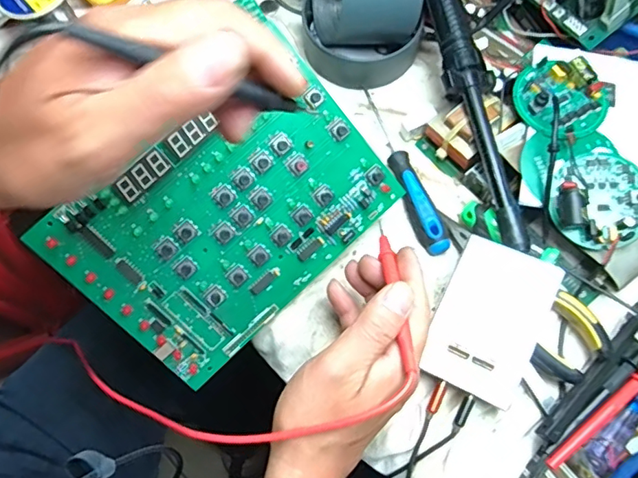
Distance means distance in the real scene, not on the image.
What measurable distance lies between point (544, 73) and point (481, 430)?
0.278 metres

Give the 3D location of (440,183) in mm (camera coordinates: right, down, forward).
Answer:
(101, -47, 434)

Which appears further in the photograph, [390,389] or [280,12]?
[280,12]

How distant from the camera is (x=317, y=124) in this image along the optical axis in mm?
372

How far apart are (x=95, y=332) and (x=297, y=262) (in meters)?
0.303

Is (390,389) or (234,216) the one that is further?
(234,216)

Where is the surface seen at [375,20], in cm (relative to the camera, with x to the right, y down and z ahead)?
(4.6, -17.9, 42.6)

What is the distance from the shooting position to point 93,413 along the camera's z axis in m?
0.518

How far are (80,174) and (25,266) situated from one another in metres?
0.620

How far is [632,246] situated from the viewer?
0.377 metres

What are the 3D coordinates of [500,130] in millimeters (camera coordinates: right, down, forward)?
(145, -87, 414)

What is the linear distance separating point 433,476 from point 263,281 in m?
0.178

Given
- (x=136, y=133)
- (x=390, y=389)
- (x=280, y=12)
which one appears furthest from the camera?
(x=280, y=12)

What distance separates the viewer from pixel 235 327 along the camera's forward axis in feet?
1.268

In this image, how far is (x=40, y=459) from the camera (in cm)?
46.9

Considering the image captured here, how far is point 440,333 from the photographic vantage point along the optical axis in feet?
1.181

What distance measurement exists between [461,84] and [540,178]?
0.314 feet

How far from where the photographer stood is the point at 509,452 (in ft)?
1.185

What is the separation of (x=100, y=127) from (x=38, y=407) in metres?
0.428

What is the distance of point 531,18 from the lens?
19.88 inches

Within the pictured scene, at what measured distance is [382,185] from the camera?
1.301ft

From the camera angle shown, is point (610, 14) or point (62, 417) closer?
point (610, 14)

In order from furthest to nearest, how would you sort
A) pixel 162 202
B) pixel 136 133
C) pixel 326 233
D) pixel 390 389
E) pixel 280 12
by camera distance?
pixel 280 12 > pixel 326 233 > pixel 162 202 > pixel 390 389 > pixel 136 133
